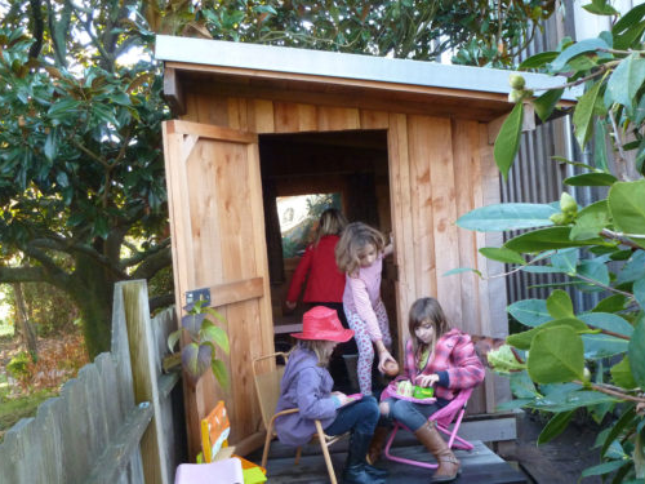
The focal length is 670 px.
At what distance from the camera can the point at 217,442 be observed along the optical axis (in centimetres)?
334

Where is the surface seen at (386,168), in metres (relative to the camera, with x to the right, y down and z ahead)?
(0.82, -0.95, 8.59)

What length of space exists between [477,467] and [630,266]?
3392mm

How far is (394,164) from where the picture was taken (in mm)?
4696

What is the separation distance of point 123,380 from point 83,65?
6974 mm

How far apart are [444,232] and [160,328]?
2125mm

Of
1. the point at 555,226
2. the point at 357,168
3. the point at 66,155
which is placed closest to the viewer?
the point at 555,226

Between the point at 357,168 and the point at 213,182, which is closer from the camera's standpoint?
the point at 213,182

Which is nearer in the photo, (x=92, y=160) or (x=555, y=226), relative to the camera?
(x=555, y=226)

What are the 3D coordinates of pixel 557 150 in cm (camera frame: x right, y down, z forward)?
(215, -84, 609)

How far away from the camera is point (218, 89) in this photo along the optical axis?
4.49m

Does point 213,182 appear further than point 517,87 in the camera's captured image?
Yes

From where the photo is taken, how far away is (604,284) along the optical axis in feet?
3.62

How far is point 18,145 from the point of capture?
4689mm

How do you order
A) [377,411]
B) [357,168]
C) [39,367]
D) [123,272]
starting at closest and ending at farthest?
1. [377,411]
2. [123,272]
3. [357,168]
4. [39,367]

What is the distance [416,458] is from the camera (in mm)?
4317

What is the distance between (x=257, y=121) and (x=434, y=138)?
4.07 feet

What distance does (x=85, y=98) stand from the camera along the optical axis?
430 cm

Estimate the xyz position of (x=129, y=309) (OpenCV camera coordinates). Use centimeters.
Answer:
(-81, 28, 281)

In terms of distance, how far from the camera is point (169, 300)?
22.9 ft

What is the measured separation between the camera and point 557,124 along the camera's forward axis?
6045 mm

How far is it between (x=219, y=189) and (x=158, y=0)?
181 centimetres

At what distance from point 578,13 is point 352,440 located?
4.04 m
